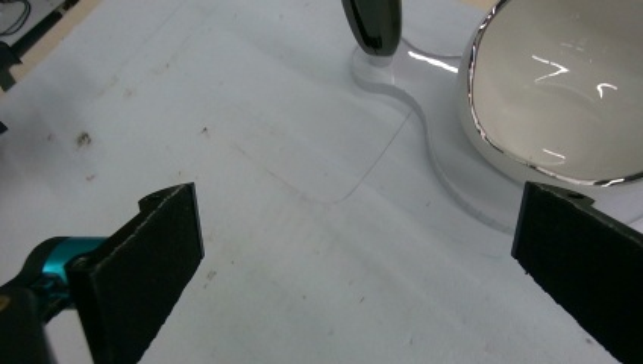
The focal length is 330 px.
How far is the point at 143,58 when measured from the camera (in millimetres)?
397

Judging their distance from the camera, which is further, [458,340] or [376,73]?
[376,73]

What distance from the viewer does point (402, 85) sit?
0.931ft

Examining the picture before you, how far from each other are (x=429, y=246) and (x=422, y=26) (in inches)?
8.08

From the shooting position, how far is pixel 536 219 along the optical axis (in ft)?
0.283

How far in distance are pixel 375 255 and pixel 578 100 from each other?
18.6cm

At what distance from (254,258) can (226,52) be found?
0.232 meters

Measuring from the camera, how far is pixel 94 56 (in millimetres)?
421

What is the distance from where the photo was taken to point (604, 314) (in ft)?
0.223

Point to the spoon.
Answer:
[375, 25]

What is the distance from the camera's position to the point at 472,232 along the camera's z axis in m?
0.241

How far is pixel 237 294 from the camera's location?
264mm

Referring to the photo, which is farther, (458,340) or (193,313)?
(193,313)

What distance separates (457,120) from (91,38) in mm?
472

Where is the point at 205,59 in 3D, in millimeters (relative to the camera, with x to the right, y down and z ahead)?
(-130, -137, 369)

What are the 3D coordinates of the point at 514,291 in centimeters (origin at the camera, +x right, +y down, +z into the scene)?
(13.1, 7.5, 22.2)

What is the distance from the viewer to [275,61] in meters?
0.341

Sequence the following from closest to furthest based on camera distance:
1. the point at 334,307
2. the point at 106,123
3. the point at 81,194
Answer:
the point at 334,307
the point at 81,194
the point at 106,123
